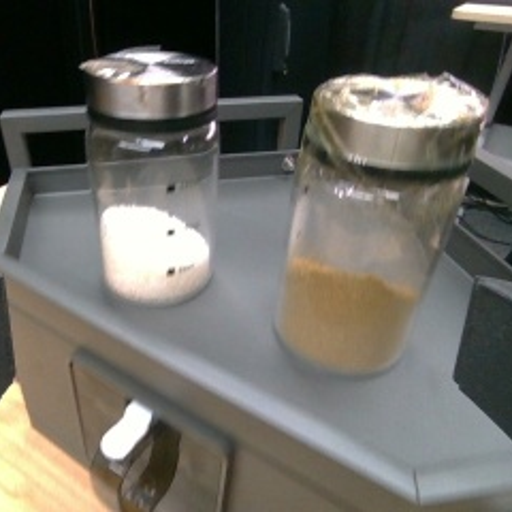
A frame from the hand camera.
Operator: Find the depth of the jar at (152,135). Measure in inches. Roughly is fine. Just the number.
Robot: 7
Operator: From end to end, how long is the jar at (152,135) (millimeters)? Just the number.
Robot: 106
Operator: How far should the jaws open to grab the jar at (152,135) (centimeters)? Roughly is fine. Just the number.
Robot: 5
